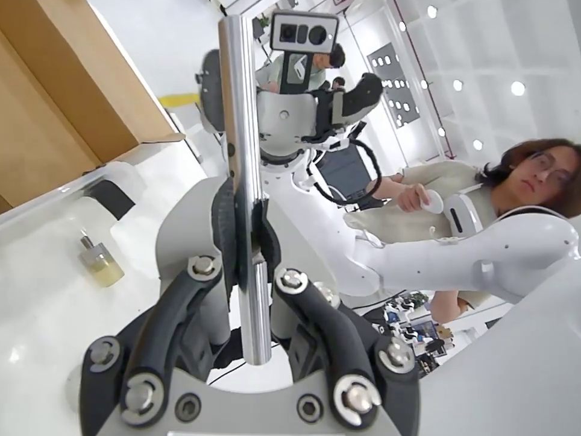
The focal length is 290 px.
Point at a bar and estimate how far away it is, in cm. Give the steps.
Pixel: (243, 137)
Opposite edges: (234, 16), (257, 364)
Apparent size = √((257 − 234)² + (364 − 16)²) = 349 px
Real size ≈ 15.3 cm
Depth = focal length × real size ÷ apparent size = 290 × 15.3 ÷ 349 = 12.7 cm
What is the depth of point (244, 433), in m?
0.054
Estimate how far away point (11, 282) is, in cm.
23.7
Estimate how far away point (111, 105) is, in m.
0.377
